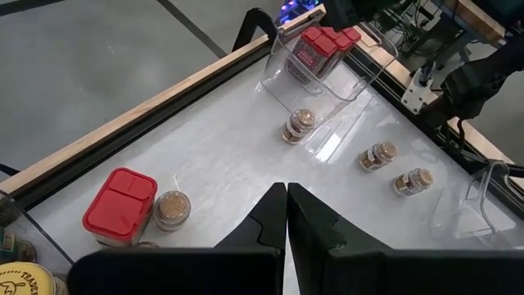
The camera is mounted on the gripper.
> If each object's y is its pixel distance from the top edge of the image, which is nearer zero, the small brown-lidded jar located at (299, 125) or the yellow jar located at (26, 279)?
The small brown-lidded jar
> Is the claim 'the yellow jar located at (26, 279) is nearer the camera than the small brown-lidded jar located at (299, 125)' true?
Yes
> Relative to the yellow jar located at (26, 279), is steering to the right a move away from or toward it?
Away from
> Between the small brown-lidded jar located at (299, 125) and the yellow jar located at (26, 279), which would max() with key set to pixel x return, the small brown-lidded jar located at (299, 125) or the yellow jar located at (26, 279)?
The small brown-lidded jar
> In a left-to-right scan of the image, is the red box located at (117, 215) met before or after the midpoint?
Before
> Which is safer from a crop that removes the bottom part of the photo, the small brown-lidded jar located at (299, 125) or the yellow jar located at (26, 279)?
The small brown-lidded jar
